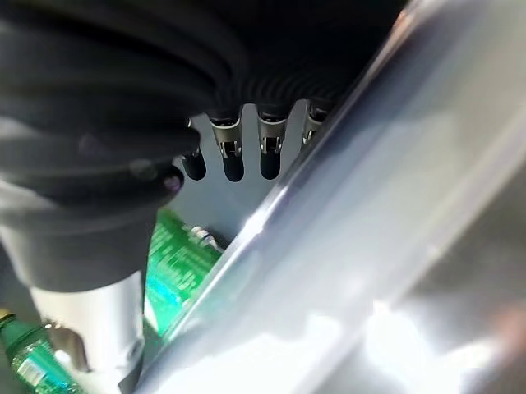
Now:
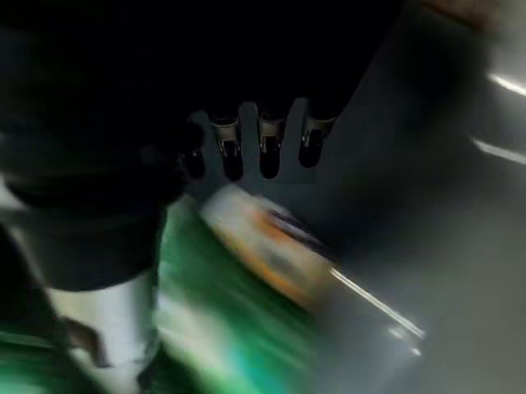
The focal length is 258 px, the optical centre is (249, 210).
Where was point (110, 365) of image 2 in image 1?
on the gripper
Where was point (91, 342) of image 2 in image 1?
on the gripper
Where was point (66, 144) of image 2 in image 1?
on the gripper
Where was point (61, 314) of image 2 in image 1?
on the gripper
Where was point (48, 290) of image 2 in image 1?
on the gripper
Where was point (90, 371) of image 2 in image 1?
on the gripper
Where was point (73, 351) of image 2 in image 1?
on the gripper
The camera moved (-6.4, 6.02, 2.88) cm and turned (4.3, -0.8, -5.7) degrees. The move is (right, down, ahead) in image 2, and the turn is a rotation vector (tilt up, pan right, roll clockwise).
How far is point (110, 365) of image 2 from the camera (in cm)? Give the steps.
In image 1: it moves with the camera, so can't triangulate
Depth ≈ 6.6 cm
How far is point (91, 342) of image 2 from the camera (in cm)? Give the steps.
In image 1: it moves with the camera, so can't triangulate
Depth ≈ 6.2 cm
